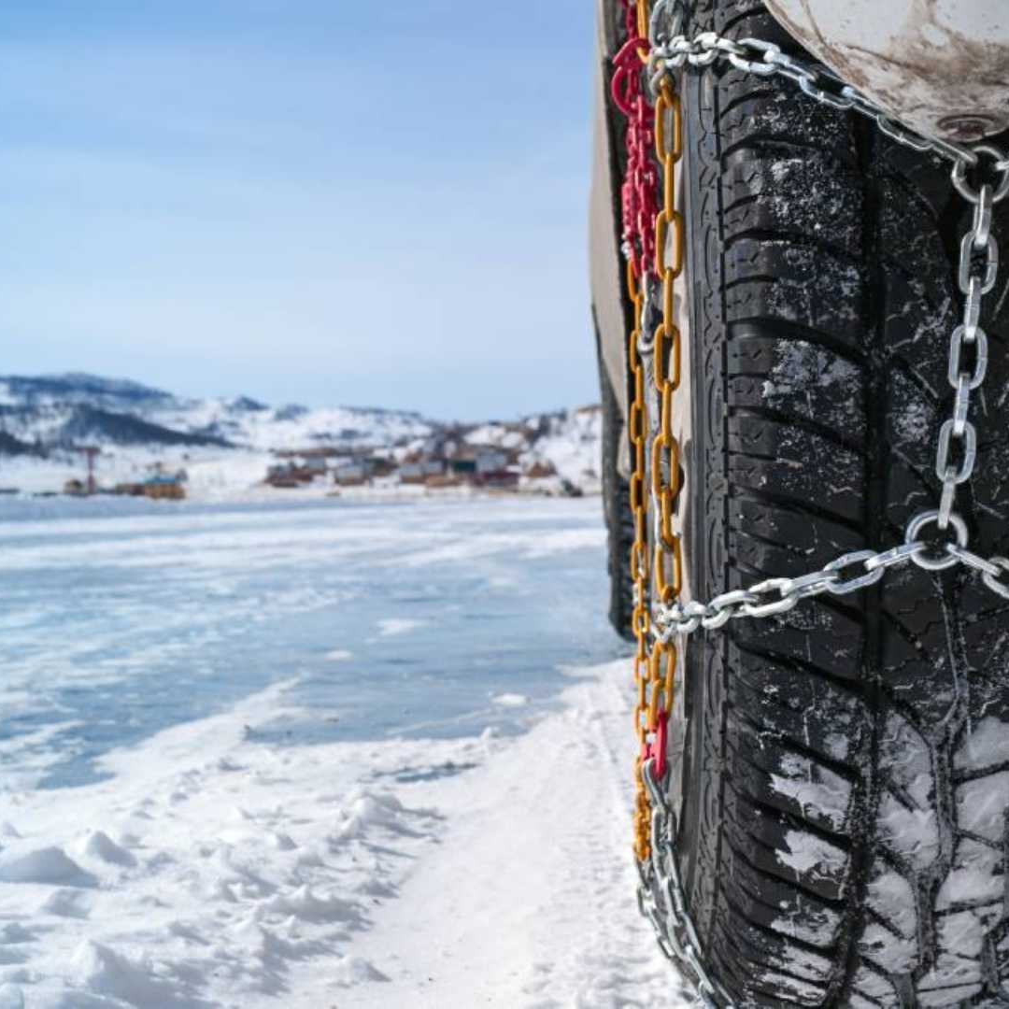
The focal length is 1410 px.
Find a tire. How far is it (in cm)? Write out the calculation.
Position in the image: (616, 512)
Edge pixels: (602, 354), (627, 638)
Span in the image = sqrt((627 - 602)^2 + (638 - 354)^2) = 285 px
Actual span ≈ 34.3 cm
Distance = focal length * actual span / span in the image = 1410 * 34.3 / 285 = 169.7 cm
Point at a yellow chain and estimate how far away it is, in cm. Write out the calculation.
Position in the image: (664, 467)
Edge pixels: (643, 0), (643, 855)
Span in the image = 855 - 0 = 855 px
Actual span ≈ 38.5 cm
Distance = focal length * actual span / span in the image = 1410 * 38.5 / 855 = 63.5 cm
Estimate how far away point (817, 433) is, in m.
0.528
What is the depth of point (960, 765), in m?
0.544
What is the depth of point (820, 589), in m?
0.528
